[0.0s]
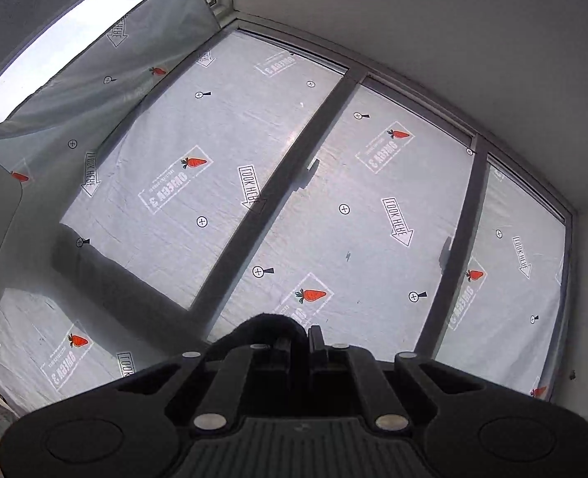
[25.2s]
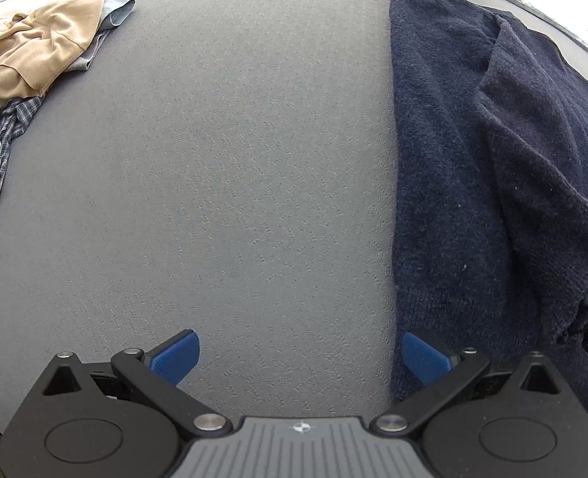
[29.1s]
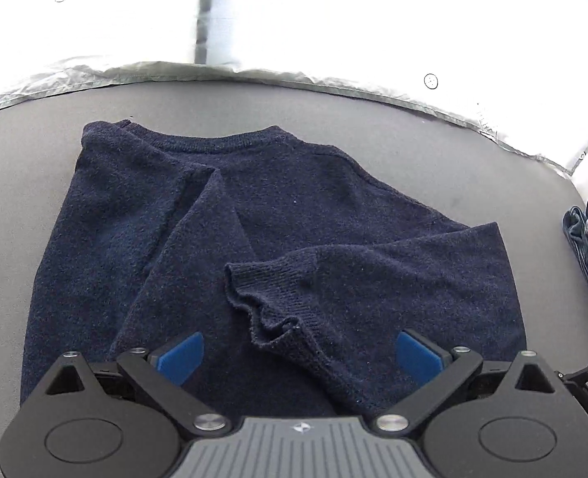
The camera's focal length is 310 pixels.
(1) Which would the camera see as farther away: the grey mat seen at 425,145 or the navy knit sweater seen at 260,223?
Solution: Looking at the grey mat seen at 425,145 and the navy knit sweater seen at 260,223, the one further back is the grey mat.
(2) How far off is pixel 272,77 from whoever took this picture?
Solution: The distance between the lens and pixel 272,77 is 369 millimeters.
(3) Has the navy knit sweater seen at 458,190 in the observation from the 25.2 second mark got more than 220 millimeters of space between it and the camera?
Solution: No.
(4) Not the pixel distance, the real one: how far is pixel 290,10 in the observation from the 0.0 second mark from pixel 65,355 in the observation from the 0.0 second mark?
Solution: The segment joining pixel 290,10 in the observation from the 0.0 second mark and pixel 65,355 in the observation from the 0.0 second mark has a length of 1351 millimeters.
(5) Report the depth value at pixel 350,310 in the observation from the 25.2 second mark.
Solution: In camera coordinates, pixel 350,310 in the observation from the 25.2 second mark has a depth of 165 millimeters.
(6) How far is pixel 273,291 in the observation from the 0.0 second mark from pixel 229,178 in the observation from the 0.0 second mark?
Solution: Taking depth into account, pixel 273,291 in the observation from the 0.0 second mark and pixel 229,178 in the observation from the 0.0 second mark are 320 millimeters apart.
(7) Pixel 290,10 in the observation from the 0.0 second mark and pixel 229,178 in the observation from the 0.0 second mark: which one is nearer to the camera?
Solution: In the depth comparison of pixel 290,10 in the observation from the 0.0 second mark and pixel 229,178 in the observation from the 0.0 second mark, the closer one is pixel 229,178 in the observation from the 0.0 second mark.
